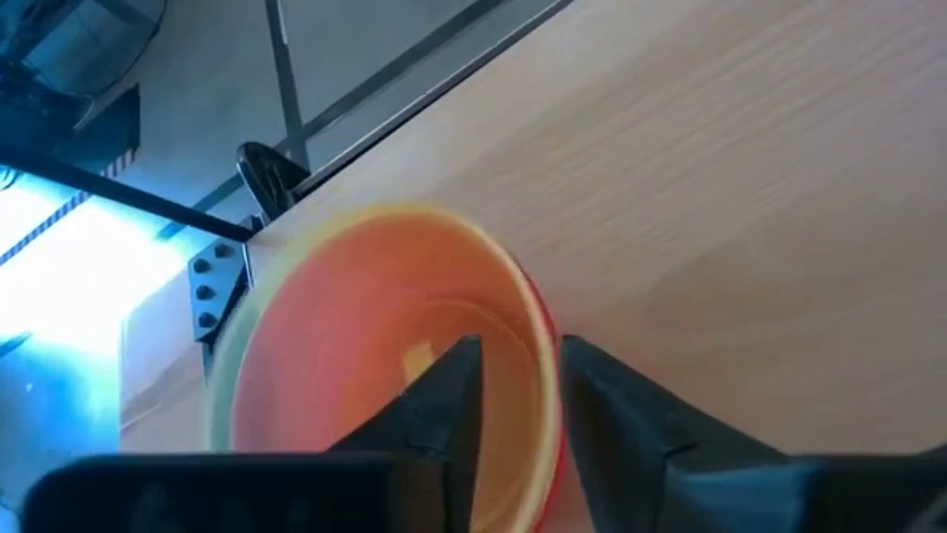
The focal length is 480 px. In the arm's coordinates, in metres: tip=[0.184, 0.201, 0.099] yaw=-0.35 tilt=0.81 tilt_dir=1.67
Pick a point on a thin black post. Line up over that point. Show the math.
Thin black post: pixel (34, 163)
Spot straight below the gripper: (583, 387)
Error right in the picture ≈ -0.209 m
Error up in the picture ≈ 0.094 m
Picture right, in the arm's axes = (cos(yaw), sin(yaw)) = (cos(-0.35), sin(-0.35)) = (0.939, -0.343)
Picture up, in the arm's axes = (-sin(yaw), cos(yaw)) = (0.343, 0.939)
Move = error right × picture right + error up × picture up = -0.209 × (0.939, -0.343) + 0.094 × (0.343, 0.939) = (-0.164, 0.160) m
Goal = tip + move = (0.184, 0.201) + (-0.164, 0.160) = (0.020, 0.361) m
Distance to move = √((-0.164)² + 0.160²) = 0.229 m
Lined up to begin with (within 0.02 m)? 0.229 ≥ 0.02, so no
